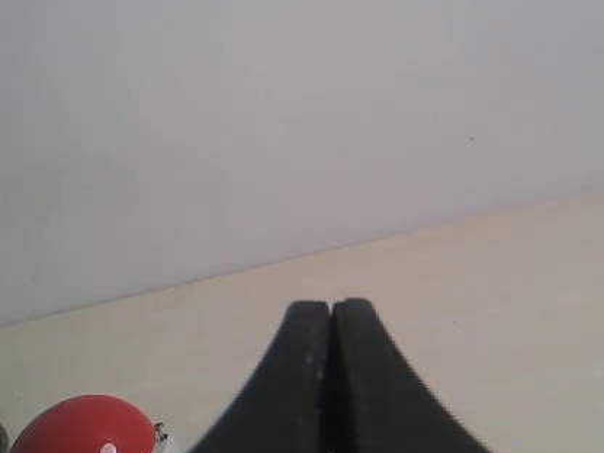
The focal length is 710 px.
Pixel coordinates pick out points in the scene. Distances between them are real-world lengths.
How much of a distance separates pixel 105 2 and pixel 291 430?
619 mm

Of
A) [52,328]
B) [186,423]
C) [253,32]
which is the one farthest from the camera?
[52,328]

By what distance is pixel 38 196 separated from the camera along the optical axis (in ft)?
2.365

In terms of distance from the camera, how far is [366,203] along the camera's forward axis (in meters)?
0.730

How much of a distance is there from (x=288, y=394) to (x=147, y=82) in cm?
61.6

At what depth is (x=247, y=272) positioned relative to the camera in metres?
0.759

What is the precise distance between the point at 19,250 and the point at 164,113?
0.704ft

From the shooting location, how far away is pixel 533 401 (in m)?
0.475

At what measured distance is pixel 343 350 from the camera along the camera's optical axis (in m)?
0.100

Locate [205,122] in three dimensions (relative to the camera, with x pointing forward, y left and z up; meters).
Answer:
(0.687, 0.093, 0.100)

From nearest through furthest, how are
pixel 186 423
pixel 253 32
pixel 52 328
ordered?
1. pixel 186 423
2. pixel 253 32
3. pixel 52 328

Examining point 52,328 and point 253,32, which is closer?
point 253,32

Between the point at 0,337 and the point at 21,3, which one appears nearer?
the point at 21,3

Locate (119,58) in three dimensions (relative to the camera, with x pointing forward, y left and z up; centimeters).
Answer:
(65.6, 16.8, 15.5)

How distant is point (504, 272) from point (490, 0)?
246 millimetres

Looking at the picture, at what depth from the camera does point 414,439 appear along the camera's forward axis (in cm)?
7.9

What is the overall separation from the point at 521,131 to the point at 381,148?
0.458 feet

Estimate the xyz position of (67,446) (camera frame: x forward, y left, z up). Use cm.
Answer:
(42.6, 13.2, -12.3)

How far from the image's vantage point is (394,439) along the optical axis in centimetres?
7.9

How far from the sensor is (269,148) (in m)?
0.700

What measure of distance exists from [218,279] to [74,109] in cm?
22.4

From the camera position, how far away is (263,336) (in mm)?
635

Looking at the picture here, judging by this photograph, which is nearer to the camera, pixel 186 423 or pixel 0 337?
pixel 186 423
